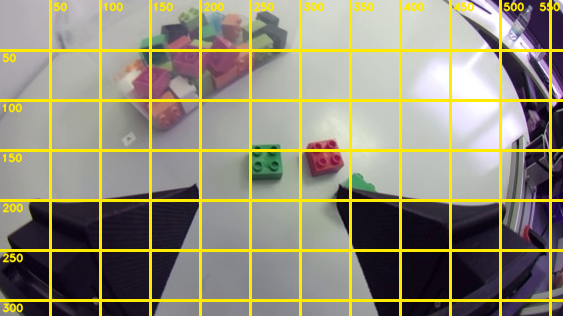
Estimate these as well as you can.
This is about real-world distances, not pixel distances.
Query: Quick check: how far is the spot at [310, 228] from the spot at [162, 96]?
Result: 7.9 inches
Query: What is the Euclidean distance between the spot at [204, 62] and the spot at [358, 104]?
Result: 7.9 inches
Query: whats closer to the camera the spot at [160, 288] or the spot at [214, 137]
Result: the spot at [160, 288]
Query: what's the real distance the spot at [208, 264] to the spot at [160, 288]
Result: 5.7 inches
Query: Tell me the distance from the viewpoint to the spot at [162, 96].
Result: 7.9 inches
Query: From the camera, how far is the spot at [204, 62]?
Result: 8.1 inches
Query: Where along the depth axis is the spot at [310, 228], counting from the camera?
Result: 8.7 inches
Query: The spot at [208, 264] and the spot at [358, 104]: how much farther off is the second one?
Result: 3.4 inches
